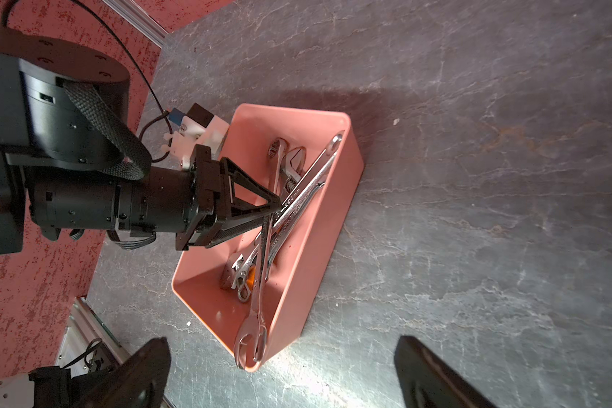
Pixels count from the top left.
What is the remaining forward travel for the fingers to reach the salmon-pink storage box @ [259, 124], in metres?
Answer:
Approximately 0.274 metres
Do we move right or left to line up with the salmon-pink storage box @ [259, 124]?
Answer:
Left
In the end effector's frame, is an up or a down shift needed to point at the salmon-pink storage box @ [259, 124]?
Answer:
Up
